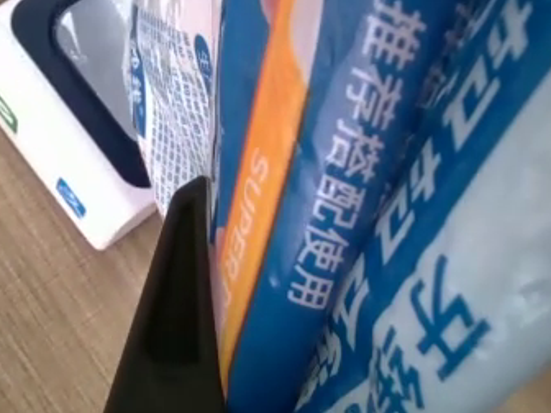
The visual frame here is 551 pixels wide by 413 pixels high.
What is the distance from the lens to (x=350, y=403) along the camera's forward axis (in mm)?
67

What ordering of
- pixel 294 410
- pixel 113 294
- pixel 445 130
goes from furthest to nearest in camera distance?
pixel 113 294
pixel 294 410
pixel 445 130

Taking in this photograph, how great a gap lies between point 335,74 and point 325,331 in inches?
1.35

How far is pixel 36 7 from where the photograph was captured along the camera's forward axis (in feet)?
0.59

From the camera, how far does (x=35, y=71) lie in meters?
0.17

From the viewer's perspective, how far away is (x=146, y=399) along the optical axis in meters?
0.08

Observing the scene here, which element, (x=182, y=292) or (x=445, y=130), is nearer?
(x=445, y=130)

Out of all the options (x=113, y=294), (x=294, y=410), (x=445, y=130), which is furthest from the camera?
(x=113, y=294)

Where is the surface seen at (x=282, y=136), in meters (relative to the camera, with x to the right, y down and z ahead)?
(0.001, -0.008, 0.063)

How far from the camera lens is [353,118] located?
5.6cm

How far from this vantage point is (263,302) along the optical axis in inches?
2.79

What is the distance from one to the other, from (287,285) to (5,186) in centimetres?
18.5

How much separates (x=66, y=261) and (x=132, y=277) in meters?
0.03

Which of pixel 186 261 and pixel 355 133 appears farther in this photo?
pixel 186 261

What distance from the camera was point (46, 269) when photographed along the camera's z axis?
0.694 ft

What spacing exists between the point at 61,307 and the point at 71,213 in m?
0.04

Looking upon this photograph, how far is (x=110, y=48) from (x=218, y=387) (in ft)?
0.46

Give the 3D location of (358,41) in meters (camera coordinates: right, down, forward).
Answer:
(0.008, -0.016, 0.053)

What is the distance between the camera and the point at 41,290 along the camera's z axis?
0.21m

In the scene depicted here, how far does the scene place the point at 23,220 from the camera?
0.21 meters

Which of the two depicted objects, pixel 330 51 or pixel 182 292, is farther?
pixel 182 292

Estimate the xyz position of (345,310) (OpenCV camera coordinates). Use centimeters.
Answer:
(0.8, 1.3, 6.8)
